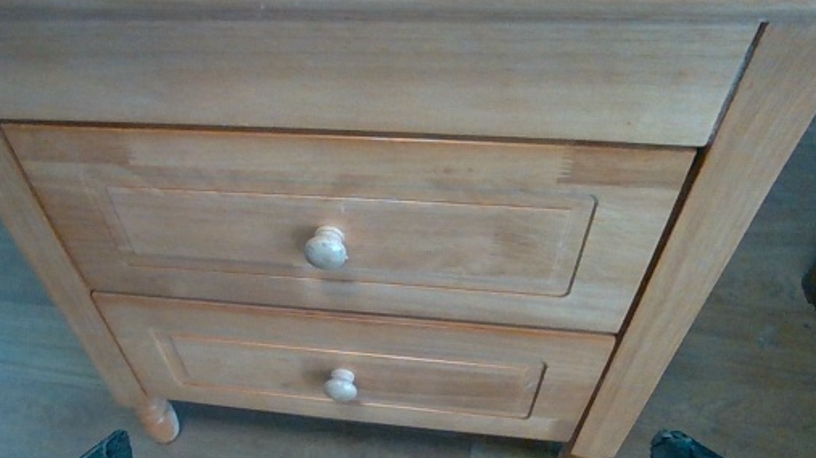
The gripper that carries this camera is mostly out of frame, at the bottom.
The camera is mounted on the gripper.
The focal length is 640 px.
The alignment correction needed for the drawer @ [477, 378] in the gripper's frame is 10 cm right and 21 cm down.
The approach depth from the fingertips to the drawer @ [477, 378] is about 31 cm.
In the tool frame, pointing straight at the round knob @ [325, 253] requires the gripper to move down.
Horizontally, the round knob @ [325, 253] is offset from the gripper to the left.
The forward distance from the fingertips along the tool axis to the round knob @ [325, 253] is 26 cm.
